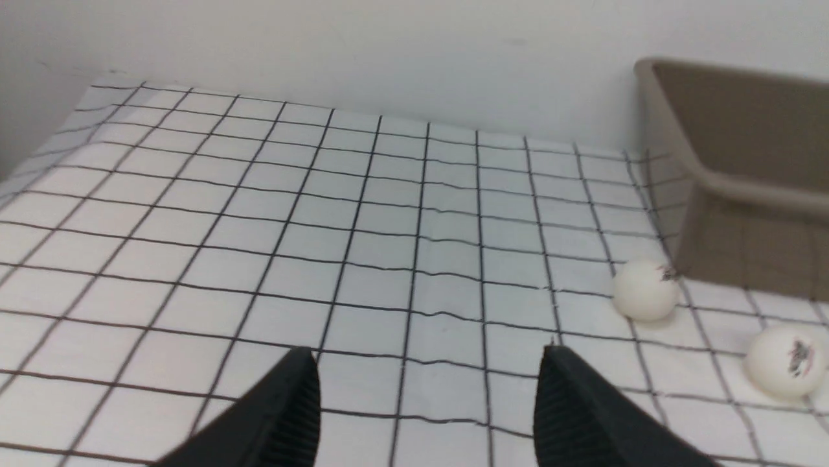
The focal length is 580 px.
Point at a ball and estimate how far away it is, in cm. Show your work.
Pixel: (646, 287)
Opposite edges: (644, 320), (648, 259)
Size in the image = sqrt((648 - 644)^2 + (320 - 259)^2) = 61 px
Actual size: about 3.8 cm
Depth = focal length * actual size / size in the image = 580 * 3.8 / 61 = 36.1 cm
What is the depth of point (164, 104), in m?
0.550
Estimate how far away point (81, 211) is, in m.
0.406
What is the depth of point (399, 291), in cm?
37.8
